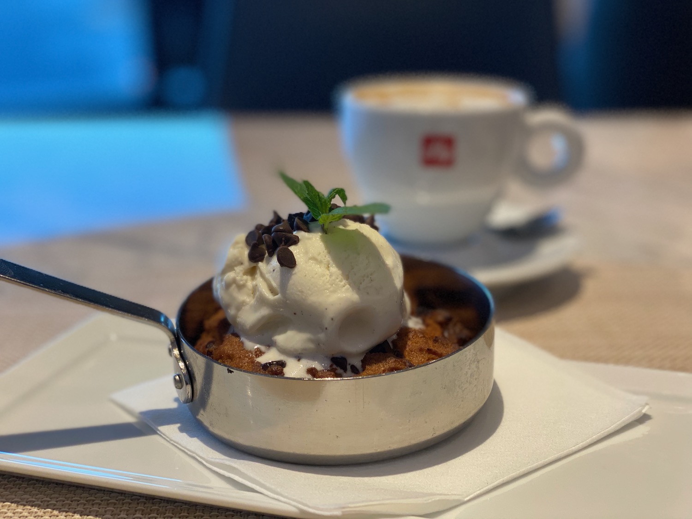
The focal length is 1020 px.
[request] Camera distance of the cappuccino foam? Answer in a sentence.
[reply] From the lens, the cappuccino foam is about 55.0 centimeters away.
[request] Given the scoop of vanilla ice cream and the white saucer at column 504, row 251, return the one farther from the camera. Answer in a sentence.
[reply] Of the scoop of vanilla ice cream and the white saucer at column 504, row 251, the one sitting further away is the white saucer.
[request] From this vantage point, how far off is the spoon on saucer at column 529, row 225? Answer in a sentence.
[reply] The spoon on saucer at column 529, row 225 appears at a camera distance of 52.5 centimeters.
